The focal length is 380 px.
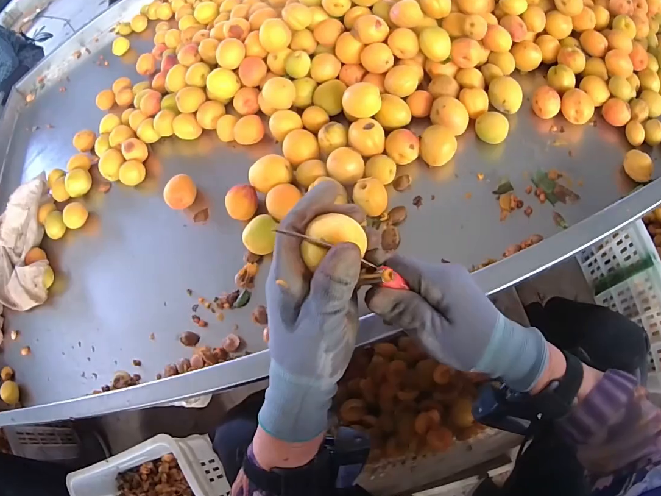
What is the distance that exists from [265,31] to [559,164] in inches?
16.54

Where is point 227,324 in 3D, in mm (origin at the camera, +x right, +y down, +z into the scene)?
(-121, 91, 427)

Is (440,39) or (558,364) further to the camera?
(440,39)

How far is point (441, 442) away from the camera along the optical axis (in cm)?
51.3

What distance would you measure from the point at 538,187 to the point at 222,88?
1.478ft

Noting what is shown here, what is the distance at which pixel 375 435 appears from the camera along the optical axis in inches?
23.67

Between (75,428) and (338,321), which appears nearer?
(338,321)

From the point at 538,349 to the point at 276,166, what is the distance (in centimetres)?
34.6

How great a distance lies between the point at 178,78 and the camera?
531mm

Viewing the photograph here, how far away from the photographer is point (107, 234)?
531 mm

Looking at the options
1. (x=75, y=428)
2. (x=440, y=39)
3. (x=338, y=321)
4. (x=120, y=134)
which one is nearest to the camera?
(x=338, y=321)

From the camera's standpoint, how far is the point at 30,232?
0.53m

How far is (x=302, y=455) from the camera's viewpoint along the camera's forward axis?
10.01 inches

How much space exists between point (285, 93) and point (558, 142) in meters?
0.36

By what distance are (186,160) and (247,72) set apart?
0.17m

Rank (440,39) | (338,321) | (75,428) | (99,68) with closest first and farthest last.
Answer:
(338,321) → (440,39) → (99,68) → (75,428)

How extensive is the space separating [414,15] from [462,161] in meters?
0.20

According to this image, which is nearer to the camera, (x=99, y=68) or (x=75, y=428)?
(x=99, y=68)

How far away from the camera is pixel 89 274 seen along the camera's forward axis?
0.51 m

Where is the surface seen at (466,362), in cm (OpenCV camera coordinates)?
(9.6, 8.1, 24.4)

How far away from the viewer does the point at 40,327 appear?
0.51m

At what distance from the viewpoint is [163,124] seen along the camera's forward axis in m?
0.52

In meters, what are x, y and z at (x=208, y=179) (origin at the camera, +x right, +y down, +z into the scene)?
(-0.181, -0.102, 0.527)
